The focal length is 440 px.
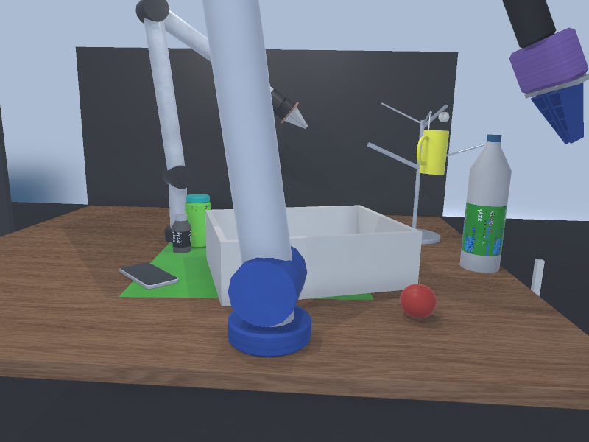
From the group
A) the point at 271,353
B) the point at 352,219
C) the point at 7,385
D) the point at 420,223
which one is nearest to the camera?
the point at 271,353

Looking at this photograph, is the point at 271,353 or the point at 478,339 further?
the point at 478,339

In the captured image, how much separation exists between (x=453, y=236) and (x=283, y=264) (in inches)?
34.80

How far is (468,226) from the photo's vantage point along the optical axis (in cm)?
103.1

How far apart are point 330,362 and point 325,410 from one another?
1250 millimetres

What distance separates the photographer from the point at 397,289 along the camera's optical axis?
2.954 ft

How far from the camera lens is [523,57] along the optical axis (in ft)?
1.835

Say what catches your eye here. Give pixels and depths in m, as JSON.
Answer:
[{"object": "mug", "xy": [433, 152], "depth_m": 1.164}, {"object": "jar", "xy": [197, 218], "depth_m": 1.145}, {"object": "bottle", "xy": [486, 209], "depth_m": 0.996}]

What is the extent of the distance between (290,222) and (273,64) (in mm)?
723

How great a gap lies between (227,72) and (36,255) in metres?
0.779

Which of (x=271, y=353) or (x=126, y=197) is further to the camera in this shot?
(x=126, y=197)

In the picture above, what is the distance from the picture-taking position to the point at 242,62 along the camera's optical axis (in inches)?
22.80

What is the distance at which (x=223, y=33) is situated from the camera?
0.573m

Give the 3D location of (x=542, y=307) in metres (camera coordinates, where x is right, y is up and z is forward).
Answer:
(0.465, -0.162, 0.832)

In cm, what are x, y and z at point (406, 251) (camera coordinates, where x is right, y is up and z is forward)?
(22.4, -6.1, 88.7)

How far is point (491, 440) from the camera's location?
63.12 inches

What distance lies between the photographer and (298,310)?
709 millimetres

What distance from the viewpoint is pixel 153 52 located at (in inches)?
43.49
